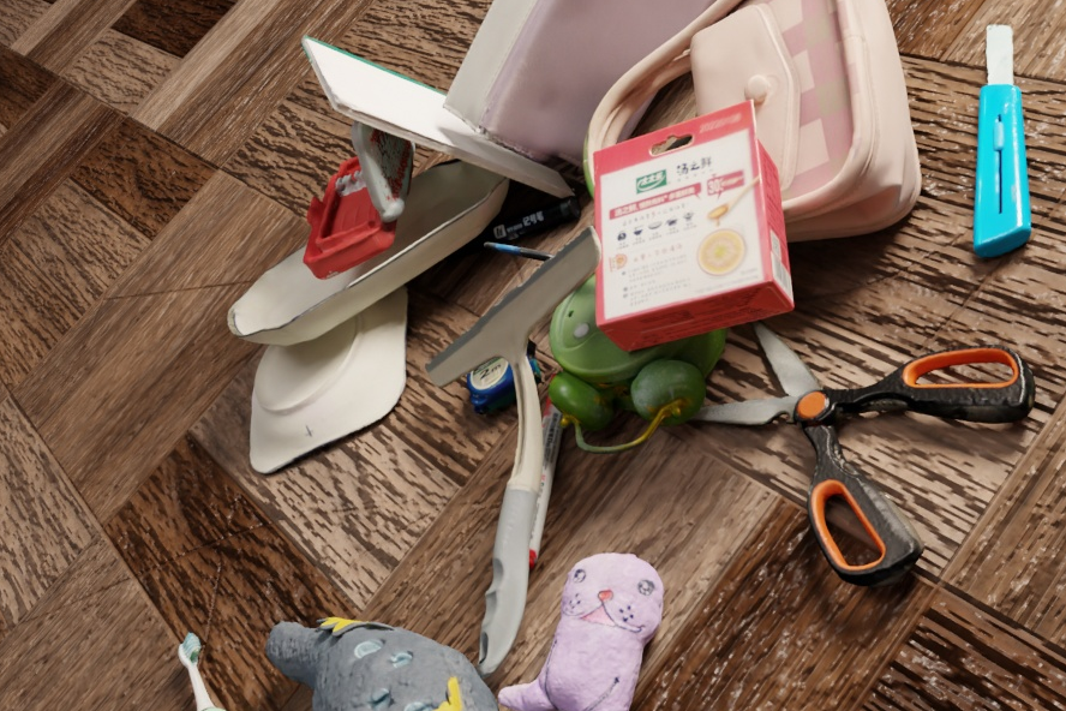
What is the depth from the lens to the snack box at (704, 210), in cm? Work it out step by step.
Edge pixels: (691, 118), (691, 336)
Physical size parallel to the image plane ≈ 13.3 cm
Size in pixels = 336 − 118 = 218 px
Focal length ≈ 1100 px
Distance = focal length × physical size / size in pixels = 1100 × 13.3 / 218 = 67.1 cm
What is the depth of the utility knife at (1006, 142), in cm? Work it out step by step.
Edge pixels: (1003, 25), (1001, 255)
Physical size parallel to the image plane ≈ 15.0 cm
Size in pixels = √((1003 − 1001)² + (255 − 25)²) = 230 px
Distance = focal length × physical size / size in pixels = 1100 × 15.0 / 230 = 71.7 cm
